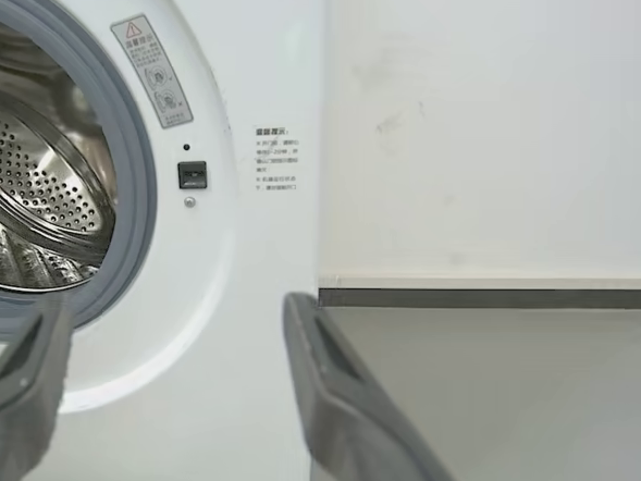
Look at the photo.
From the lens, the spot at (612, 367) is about 104 centimeters away.
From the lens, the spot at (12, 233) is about 74 centimeters away.
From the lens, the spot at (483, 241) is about 113 centimeters away.
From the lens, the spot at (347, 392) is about 9 centimeters away.
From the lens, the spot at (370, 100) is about 100 centimeters away.
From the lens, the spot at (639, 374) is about 102 centimeters away.
